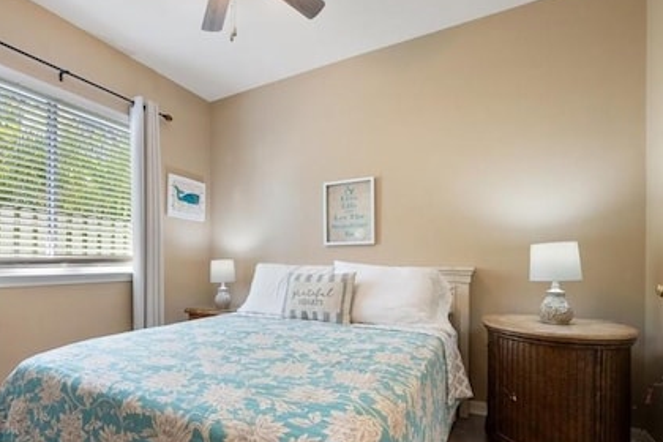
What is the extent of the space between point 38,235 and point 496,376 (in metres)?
2.99

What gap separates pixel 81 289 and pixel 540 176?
3.23 m

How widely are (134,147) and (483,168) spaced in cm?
266

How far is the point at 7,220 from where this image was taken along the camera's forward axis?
208 cm

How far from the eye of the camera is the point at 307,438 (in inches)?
30.6

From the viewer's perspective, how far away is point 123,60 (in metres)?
2.92

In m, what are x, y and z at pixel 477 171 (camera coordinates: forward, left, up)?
(2.75, -0.98, 0.31)

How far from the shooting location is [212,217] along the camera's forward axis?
371cm

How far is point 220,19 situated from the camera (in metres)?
2.06

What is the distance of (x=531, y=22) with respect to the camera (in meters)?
2.74

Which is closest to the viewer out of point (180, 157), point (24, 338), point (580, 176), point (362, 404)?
point (362, 404)

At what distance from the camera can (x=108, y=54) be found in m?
2.80

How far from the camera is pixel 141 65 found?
307cm

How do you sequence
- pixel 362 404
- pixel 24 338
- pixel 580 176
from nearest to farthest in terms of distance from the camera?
pixel 362 404 → pixel 24 338 → pixel 580 176

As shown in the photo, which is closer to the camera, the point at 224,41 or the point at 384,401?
the point at 384,401

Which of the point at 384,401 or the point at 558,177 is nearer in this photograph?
the point at 384,401

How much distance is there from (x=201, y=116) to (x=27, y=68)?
160cm

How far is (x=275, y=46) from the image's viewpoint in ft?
9.84

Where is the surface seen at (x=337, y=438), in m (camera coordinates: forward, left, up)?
(0.79, -0.01, -0.50)

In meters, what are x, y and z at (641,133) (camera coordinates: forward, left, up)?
(2.42, -1.74, 0.47)

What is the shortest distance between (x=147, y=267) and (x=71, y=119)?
1.21 metres

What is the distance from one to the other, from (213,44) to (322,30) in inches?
33.0
